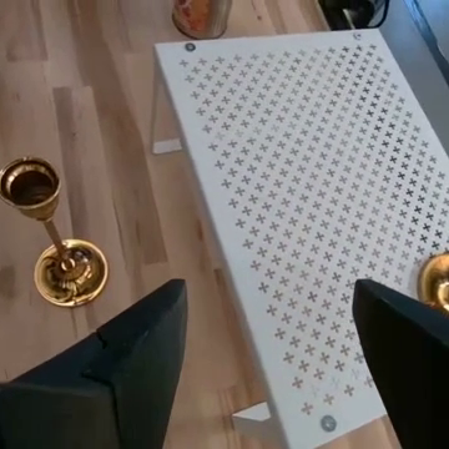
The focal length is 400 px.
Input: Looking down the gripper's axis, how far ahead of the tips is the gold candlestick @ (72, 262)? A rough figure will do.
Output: about 25 cm
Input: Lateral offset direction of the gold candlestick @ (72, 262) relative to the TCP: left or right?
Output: left
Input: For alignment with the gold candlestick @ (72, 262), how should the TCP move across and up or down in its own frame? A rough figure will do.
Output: left by 17 cm and down by 11 cm
